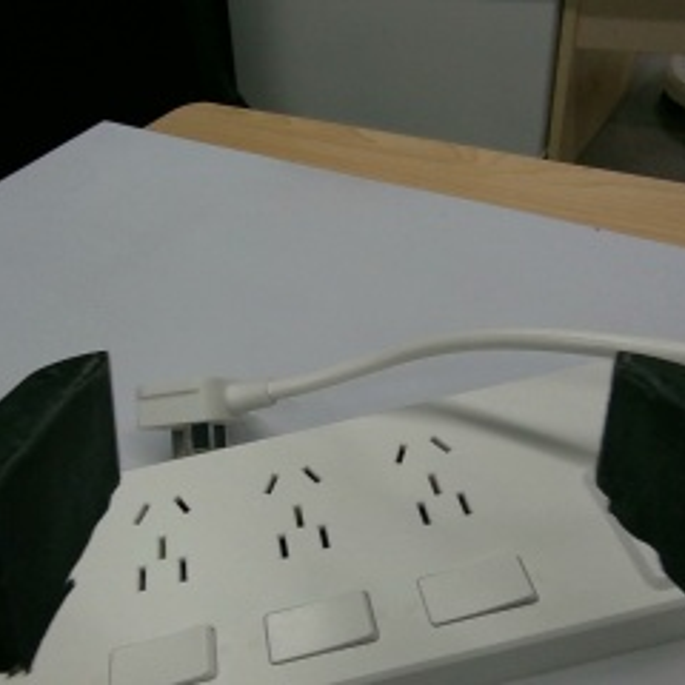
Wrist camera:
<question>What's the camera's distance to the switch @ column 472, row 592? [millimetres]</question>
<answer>About 168 millimetres.</answer>
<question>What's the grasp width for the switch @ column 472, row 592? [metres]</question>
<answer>About 0.011 metres.</answer>
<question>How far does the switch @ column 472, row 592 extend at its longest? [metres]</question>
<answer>It's 0.028 metres long.</answer>
